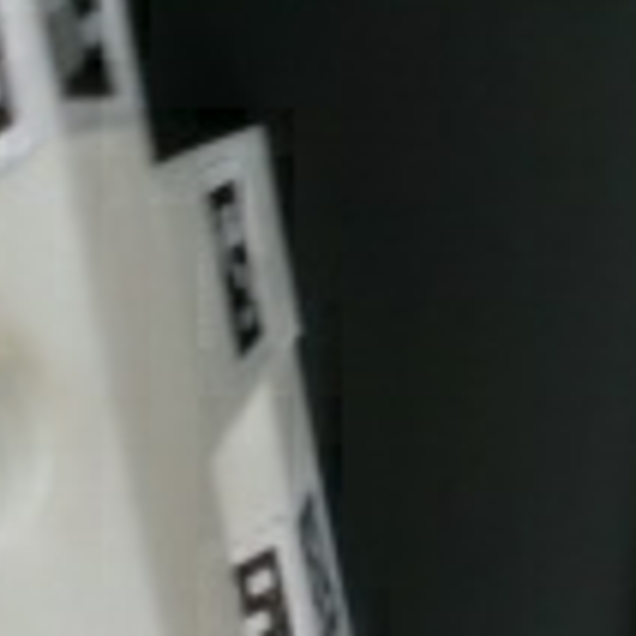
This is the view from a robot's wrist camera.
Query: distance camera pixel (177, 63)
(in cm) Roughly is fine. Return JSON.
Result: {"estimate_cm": 24}
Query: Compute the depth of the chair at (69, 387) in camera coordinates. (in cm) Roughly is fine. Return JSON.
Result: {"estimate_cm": 14}
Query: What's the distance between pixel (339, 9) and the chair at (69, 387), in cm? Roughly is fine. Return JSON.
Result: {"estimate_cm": 11}
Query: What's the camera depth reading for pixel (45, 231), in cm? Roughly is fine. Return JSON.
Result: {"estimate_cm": 14}
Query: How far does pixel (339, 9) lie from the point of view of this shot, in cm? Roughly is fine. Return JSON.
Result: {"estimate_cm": 23}
